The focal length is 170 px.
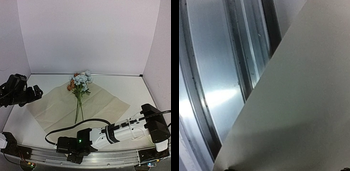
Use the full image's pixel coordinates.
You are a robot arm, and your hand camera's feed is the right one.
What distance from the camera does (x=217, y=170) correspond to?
0.305 feet

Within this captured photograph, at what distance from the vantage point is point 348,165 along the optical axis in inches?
4.30

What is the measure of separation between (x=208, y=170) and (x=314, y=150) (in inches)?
2.85

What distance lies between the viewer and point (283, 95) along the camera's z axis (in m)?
0.097

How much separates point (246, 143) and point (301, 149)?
37mm

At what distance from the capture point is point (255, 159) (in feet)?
0.314

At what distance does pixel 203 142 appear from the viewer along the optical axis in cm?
9.0

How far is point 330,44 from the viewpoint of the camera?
3.80 inches

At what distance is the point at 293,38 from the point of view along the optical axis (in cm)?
9.5

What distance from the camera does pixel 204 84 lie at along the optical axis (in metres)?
0.086

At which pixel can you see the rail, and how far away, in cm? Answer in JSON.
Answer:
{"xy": [209, 76], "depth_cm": 8.5}

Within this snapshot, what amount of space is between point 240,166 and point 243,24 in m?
0.084

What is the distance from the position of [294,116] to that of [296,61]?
0.110 feet

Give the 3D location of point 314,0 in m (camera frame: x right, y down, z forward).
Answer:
(0.030, -0.054, 0.092)

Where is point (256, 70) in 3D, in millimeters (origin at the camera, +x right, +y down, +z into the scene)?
(-4, -8, 91)
